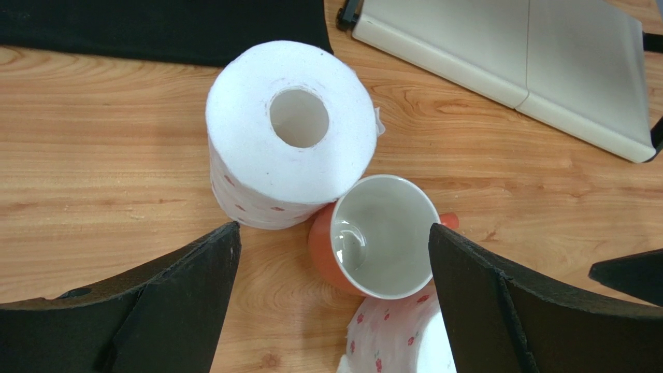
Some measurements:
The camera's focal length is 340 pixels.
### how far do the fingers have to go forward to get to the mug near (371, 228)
8.7 cm

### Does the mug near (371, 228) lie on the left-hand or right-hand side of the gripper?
right

